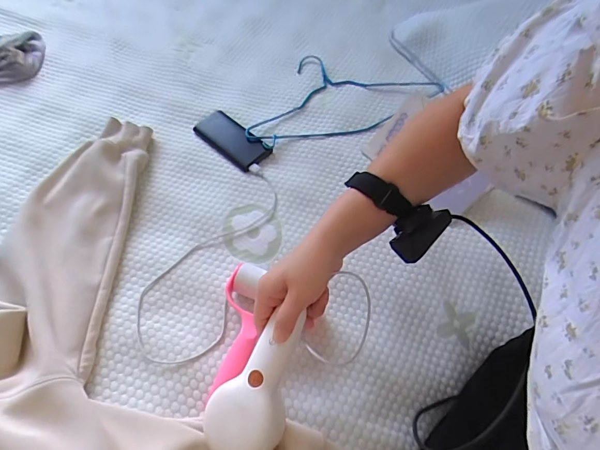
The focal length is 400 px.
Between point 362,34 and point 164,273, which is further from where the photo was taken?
point 362,34

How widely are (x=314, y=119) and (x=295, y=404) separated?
49.7cm

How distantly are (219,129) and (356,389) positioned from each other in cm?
50.1

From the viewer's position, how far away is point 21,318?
49.1 cm

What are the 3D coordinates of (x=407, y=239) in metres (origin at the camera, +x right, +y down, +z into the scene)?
(0.112, 0.015, 0.419)

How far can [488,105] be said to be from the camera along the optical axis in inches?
12.65

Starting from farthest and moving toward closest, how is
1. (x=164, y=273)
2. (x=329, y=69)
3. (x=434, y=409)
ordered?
(x=329, y=69), (x=164, y=273), (x=434, y=409)

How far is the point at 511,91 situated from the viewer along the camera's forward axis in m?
0.29

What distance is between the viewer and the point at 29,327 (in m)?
0.49

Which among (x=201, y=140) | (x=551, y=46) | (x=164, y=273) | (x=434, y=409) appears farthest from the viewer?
(x=201, y=140)

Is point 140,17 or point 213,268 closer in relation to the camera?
point 213,268

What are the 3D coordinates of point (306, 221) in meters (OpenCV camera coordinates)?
(0.011, -0.006, 0.637)

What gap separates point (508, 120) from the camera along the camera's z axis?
0.923 feet

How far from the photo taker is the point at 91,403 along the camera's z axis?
0.43 meters

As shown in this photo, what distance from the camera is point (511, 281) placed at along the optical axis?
588 millimetres

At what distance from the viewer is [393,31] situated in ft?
2.84

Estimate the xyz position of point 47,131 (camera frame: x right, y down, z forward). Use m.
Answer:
(-0.462, -0.171, 0.737)

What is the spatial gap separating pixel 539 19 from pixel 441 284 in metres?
0.36

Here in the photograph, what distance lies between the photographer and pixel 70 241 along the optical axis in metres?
0.58

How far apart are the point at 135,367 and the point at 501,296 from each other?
508mm

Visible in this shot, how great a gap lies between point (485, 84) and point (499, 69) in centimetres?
1.5

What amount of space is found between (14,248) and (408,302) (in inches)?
22.11

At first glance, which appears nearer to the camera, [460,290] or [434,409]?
[434,409]
